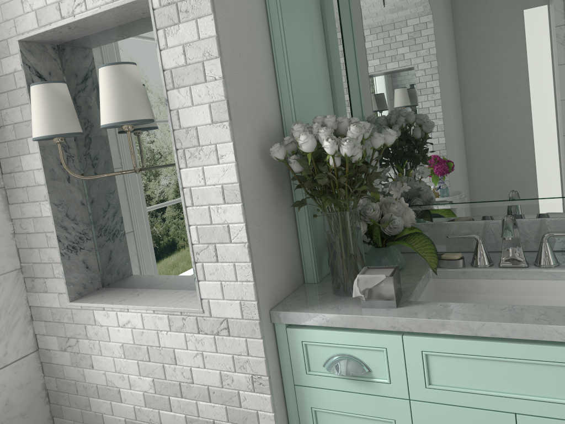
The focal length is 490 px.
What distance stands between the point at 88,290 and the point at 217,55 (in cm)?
124

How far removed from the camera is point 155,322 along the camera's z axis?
186cm

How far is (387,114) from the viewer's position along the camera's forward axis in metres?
2.13

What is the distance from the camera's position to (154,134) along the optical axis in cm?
195

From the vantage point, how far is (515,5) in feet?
6.04

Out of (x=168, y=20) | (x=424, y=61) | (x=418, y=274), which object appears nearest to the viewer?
(x=168, y=20)

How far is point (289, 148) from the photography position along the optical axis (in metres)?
1.73

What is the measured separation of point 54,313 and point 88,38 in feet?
3.88

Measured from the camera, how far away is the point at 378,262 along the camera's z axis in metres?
1.92

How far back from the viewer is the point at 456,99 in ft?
6.53

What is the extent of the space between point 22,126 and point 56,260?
0.58 meters

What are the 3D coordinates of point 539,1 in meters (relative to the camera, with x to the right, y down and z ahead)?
(0.95, -0.70, 1.80)

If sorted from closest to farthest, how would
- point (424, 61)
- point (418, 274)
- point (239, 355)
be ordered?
point (239, 355) < point (418, 274) < point (424, 61)

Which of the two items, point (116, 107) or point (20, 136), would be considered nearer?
point (116, 107)

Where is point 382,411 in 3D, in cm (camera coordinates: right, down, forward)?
(32, 71, 157)

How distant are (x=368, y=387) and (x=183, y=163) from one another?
3.15 ft

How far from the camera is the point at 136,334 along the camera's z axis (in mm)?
1921

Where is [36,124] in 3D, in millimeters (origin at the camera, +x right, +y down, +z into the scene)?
(-907, -247, 1805)

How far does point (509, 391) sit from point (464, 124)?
1.04m

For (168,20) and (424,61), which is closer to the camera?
(168,20)

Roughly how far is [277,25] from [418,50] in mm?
619

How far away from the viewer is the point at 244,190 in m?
1.61
